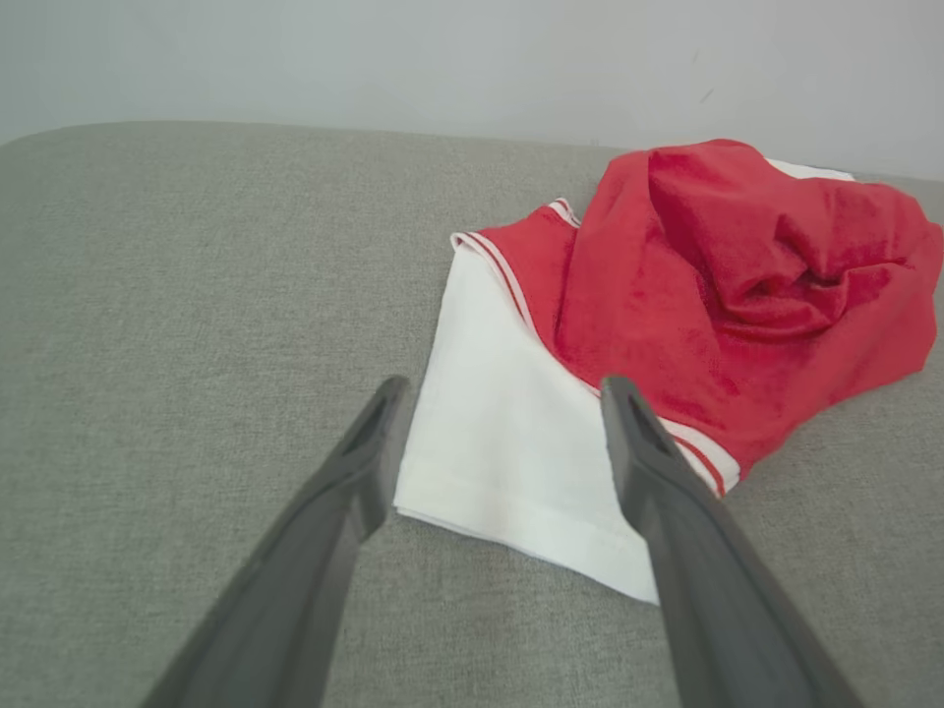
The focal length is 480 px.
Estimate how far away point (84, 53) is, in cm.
43.6
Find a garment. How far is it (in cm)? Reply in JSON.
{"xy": [735, 286], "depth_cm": 22.8}
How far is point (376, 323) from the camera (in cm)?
23.0
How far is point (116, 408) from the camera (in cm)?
19.0
